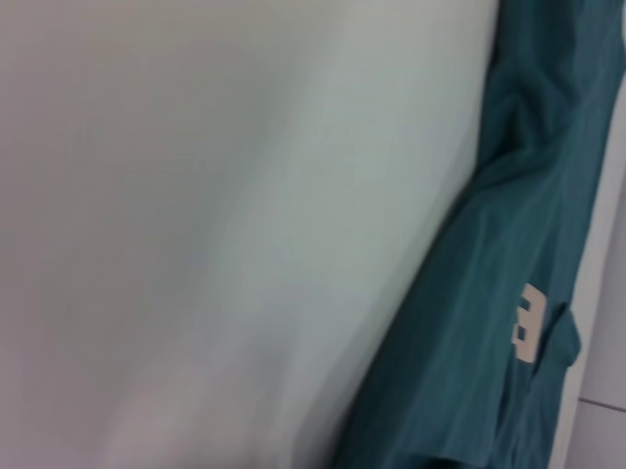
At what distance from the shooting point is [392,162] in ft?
0.684

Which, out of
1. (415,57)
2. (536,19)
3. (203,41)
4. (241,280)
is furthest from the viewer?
(536,19)

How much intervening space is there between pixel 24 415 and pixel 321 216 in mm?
95

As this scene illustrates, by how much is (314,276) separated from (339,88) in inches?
2.15

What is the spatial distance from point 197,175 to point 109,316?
0.034 m

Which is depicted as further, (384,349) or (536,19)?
(536,19)

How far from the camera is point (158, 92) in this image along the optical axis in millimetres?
115

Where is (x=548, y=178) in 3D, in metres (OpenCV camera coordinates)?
(0.118, -0.029, 0.293)

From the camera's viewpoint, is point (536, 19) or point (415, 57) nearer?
point (415, 57)

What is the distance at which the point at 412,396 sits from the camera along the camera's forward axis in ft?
0.731

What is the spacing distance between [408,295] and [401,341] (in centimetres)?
2.0

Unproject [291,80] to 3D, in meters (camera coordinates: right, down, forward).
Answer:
(-0.004, -0.040, 0.151)

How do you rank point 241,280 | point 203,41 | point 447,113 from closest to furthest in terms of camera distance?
point 203,41 < point 241,280 < point 447,113

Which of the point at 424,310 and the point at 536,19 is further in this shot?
the point at 536,19

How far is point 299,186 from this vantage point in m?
0.160

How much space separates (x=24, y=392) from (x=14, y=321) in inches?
0.49

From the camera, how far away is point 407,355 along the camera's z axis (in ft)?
0.755

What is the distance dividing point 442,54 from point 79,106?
0.170 meters

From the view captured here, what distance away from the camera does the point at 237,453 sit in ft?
0.506

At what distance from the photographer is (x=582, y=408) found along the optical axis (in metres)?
0.940

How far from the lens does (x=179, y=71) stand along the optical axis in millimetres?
118

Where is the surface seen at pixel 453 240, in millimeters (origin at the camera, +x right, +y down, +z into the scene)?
(62, 1, 254)

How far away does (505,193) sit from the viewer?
27.5 cm
